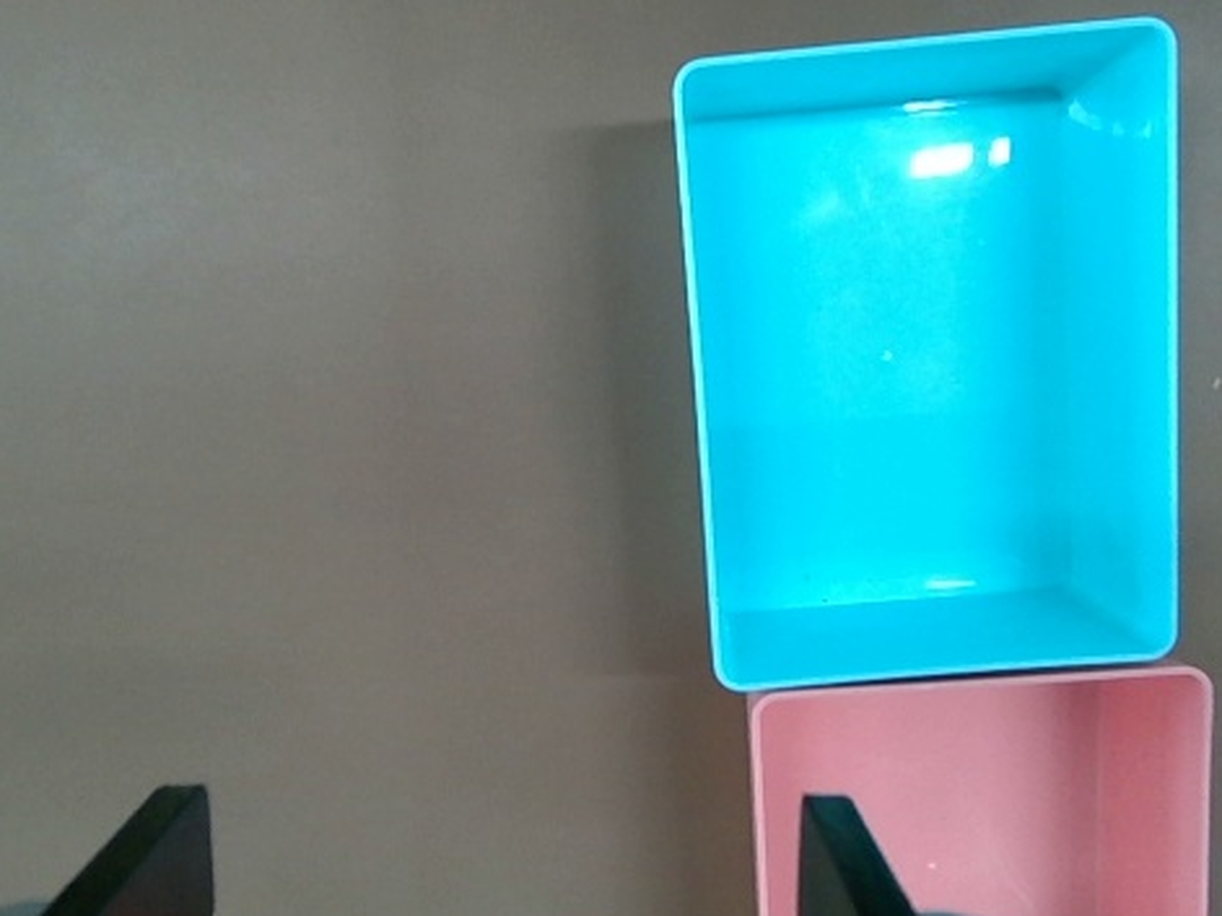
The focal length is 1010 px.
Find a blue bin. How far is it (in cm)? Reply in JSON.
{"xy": [932, 224], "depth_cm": 58.8}
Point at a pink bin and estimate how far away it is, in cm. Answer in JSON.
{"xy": [1031, 803], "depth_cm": 63.4}
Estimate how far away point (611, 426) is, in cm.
61.0
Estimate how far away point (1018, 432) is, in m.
0.603
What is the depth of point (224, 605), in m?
0.634
